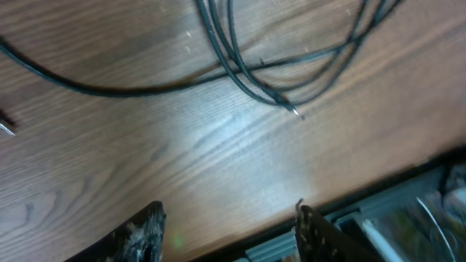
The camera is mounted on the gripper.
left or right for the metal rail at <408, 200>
Right.
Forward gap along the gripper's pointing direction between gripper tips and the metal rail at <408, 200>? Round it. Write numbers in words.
Twenty-one centimetres.
